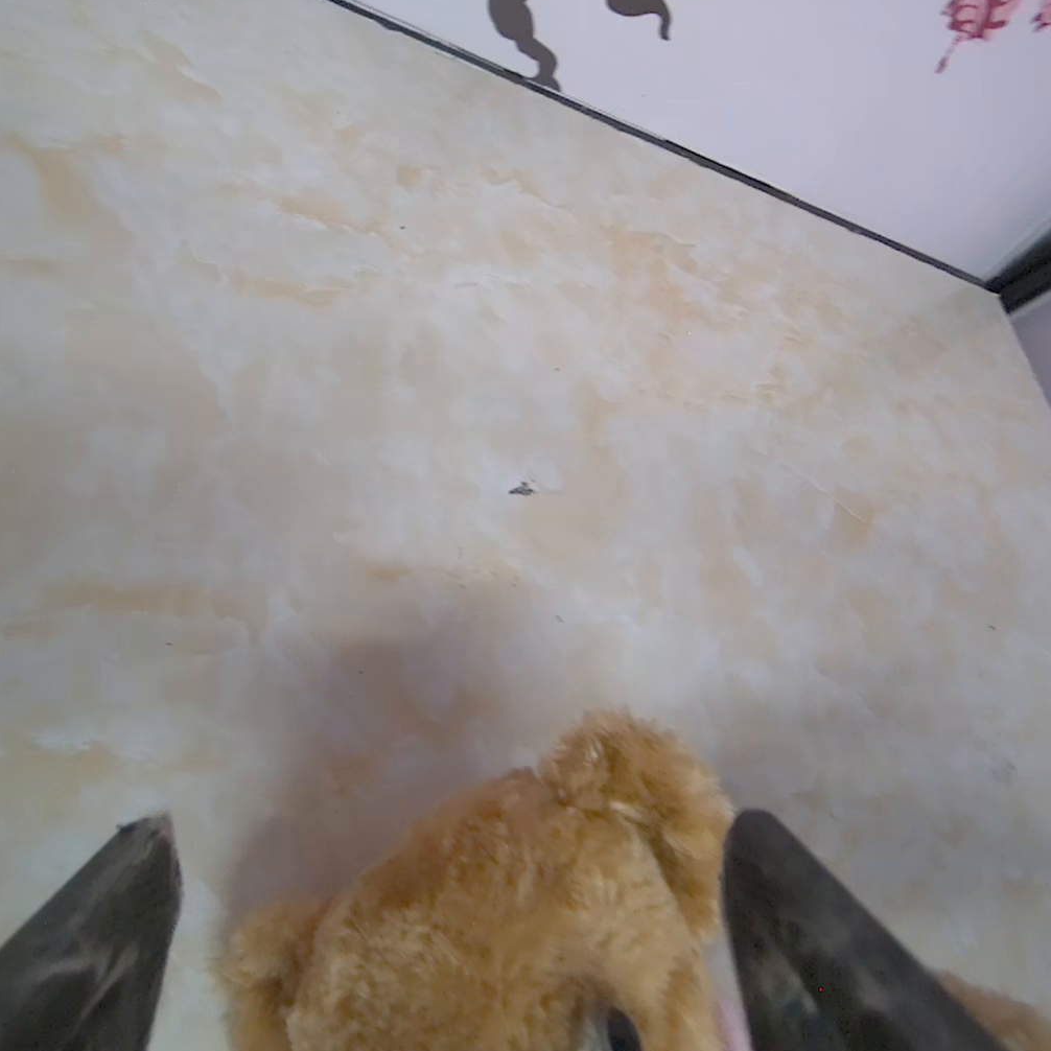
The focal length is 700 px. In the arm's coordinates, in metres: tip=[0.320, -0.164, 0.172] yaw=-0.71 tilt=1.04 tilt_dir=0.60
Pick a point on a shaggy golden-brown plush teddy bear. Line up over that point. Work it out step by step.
Shaggy golden-brown plush teddy bear: pixel (498, 979)
Going straight down, the gripper lands at: (229, 878)
Gap right in the image ≈ 0.048 m
Gap up in the image ≈ -0.021 m
Image right, in the arm's axes = (cos(yaw), sin(yaw)) = (cos(-0.71), sin(-0.71)) = (0.758, -0.652)
Image up, in the arm's axes = (-sin(yaw), cos(yaw)) = (0.652, 0.758)
Move = gap right × image right + gap up × image up = 0.048 × (0.758, -0.652) + (-0.021) × (0.652, 0.758) = (0.023, -0.047) m
Goal = tip + move = (0.320, -0.164) + (0.023, -0.047) = (0.343, -0.211) m
Distance to move = √(0.023² + (-0.047)²) = 0.052 m
Lined up to begin with (within 0.02 m)? 0.052 ≥ 0.02, so no
